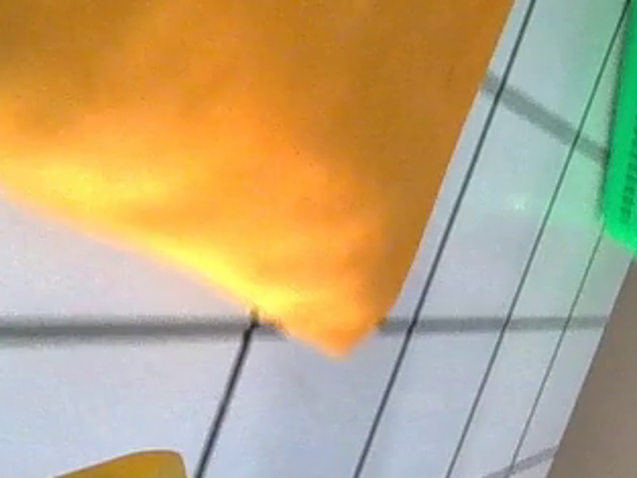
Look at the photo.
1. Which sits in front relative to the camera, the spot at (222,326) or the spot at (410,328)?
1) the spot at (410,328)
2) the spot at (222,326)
2
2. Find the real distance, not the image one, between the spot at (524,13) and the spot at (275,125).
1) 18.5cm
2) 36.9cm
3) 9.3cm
1
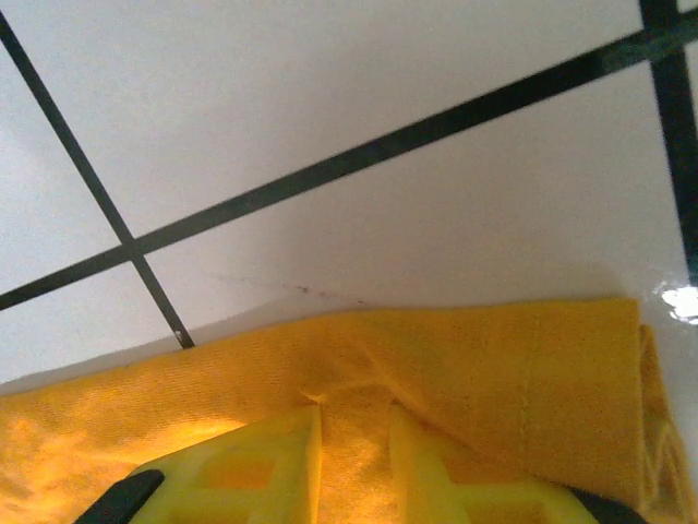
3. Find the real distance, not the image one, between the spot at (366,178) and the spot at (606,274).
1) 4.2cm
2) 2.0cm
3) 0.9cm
1
